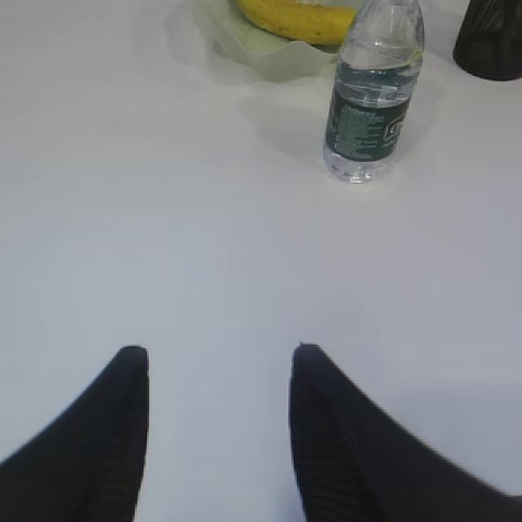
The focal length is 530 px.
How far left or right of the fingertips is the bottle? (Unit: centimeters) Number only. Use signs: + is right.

11.7

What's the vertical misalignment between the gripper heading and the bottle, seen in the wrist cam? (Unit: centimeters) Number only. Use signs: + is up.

5.7

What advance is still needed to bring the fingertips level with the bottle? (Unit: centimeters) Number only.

30.9

